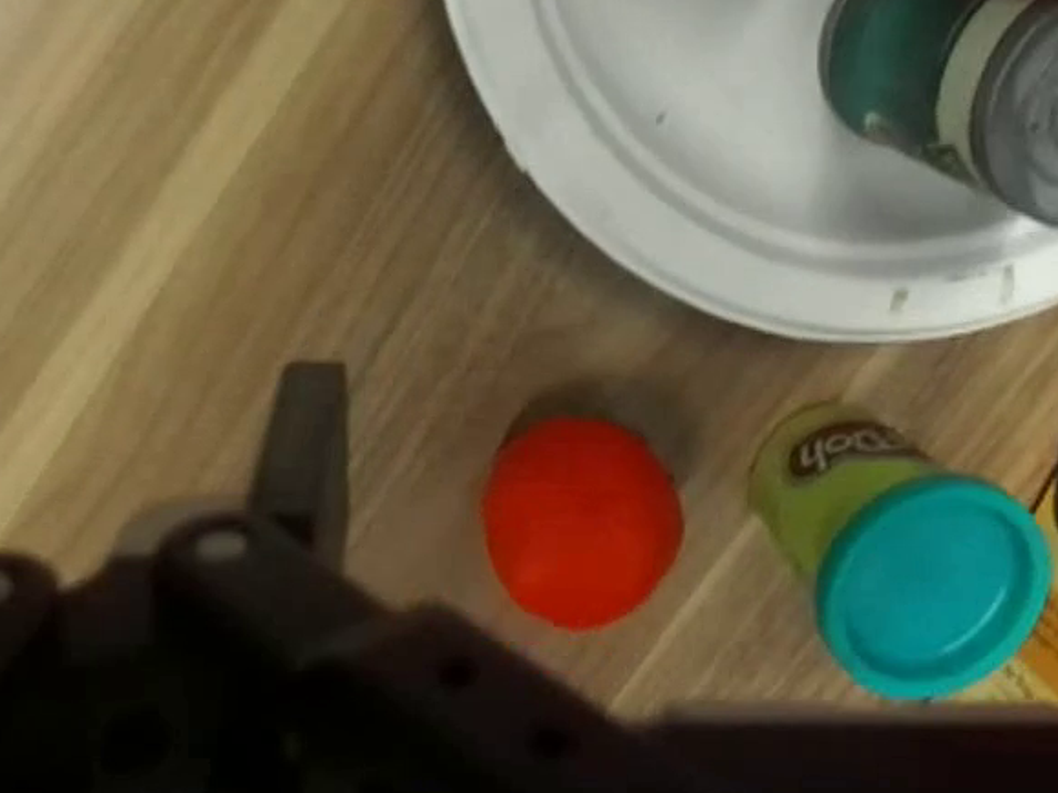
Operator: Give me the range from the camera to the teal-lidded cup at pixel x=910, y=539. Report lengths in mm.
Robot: Maybe 274 millimetres.
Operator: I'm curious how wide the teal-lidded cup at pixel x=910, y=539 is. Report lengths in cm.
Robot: About 4 centimetres, judging by the image.
